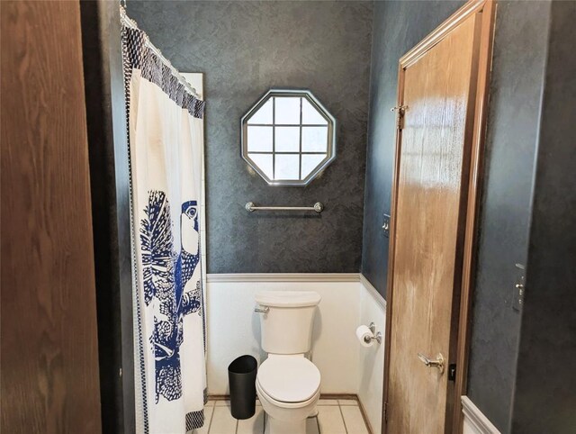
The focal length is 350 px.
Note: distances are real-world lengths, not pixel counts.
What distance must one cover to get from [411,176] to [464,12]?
2.06 feet

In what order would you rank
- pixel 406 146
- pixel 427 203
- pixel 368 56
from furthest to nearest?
1. pixel 368 56
2. pixel 406 146
3. pixel 427 203

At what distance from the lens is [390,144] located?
1.88 metres

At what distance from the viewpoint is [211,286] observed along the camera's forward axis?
245cm

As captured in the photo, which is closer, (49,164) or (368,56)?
(49,164)

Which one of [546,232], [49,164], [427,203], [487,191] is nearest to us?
[49,164]

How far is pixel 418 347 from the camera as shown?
54.7 inches

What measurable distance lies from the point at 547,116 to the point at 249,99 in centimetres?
184

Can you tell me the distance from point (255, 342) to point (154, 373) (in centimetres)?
123

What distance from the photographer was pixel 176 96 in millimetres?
1607

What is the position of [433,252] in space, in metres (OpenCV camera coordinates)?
(0.53, 0.13, 1.27)

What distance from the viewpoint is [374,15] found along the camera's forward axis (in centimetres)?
224

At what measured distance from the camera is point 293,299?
90.2 inches

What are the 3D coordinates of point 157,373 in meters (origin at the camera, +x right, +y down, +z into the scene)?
(-0.51, 0.61, 1.36)

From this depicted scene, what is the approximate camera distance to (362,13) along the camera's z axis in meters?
2.27

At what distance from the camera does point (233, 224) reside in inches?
94.8

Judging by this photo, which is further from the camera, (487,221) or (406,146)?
(406,146)

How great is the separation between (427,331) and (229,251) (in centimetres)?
147

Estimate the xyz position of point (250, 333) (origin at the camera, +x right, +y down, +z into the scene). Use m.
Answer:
(-0.27, 0.84, 2.49)

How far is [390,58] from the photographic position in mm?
1925

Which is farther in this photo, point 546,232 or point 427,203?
point 427,203

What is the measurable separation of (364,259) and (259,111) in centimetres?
124

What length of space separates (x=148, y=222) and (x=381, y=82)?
1584mm
